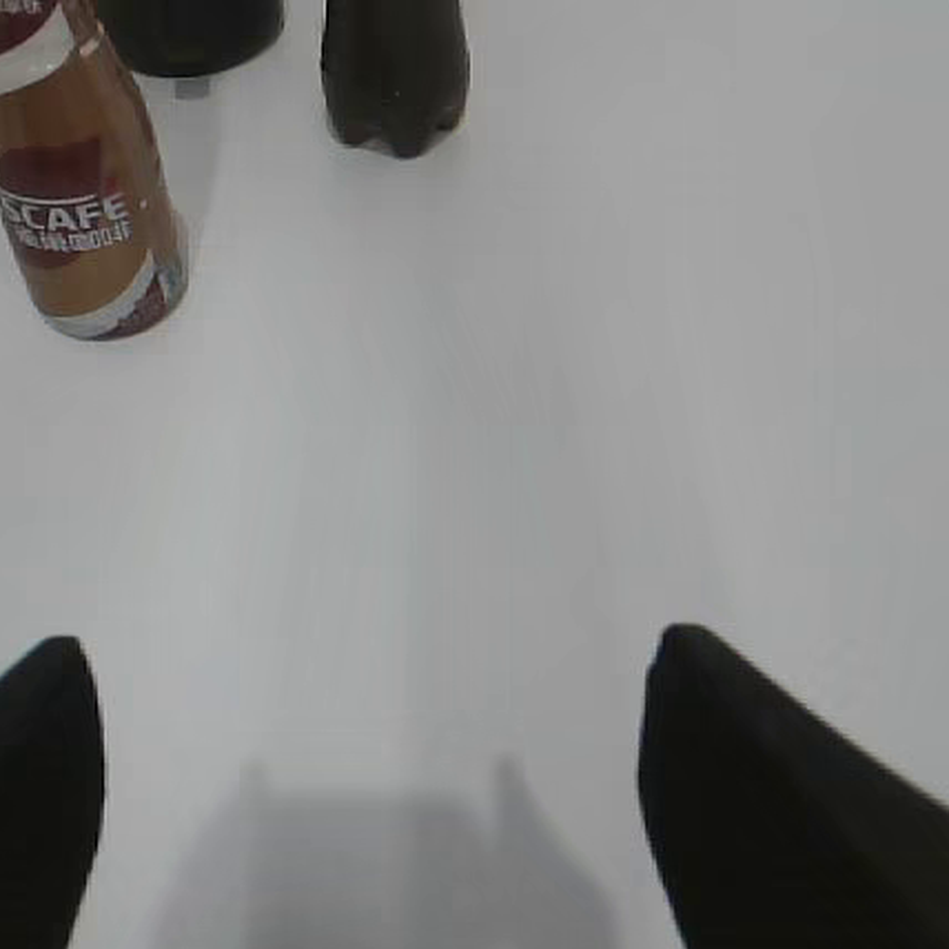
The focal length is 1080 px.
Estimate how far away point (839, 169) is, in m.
0.401
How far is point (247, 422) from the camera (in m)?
0.342
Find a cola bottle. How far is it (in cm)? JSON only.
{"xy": [393, 54], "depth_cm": 38.5}
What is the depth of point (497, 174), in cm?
41.0
